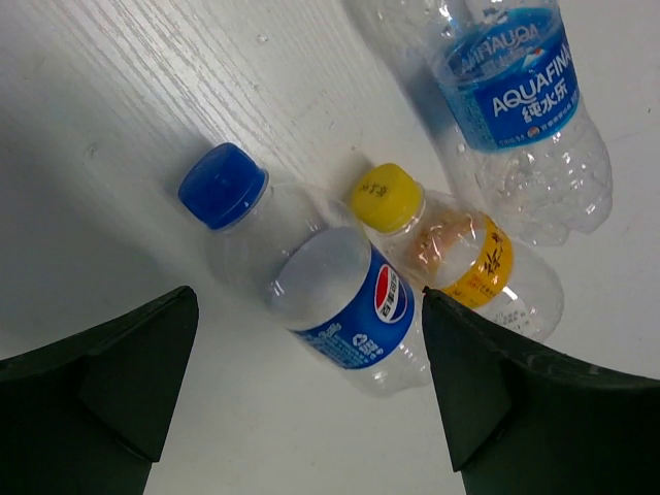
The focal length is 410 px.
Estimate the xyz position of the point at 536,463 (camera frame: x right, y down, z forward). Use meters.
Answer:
(0.037, 0.037, 0.070)

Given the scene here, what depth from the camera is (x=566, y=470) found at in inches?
2.52

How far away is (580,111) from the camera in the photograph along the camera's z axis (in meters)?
0.189

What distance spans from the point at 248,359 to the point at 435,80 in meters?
0.183

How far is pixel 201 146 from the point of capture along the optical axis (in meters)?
0.174

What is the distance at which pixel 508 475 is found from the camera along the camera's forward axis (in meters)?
0.080

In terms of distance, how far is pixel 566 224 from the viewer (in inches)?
8.76

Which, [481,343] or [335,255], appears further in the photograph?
[335,255]

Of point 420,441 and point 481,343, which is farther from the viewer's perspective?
point 420,441

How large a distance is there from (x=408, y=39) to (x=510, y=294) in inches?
5.69

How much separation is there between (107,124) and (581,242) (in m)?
0.360

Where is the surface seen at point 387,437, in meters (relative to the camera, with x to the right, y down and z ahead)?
(0.050, 0.143, 0.310)

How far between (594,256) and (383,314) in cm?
28.6

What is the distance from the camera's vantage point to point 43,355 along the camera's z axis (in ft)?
0.273

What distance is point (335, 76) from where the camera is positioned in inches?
7.54

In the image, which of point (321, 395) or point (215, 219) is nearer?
point (215, 219)

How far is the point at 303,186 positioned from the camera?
0.204 metres
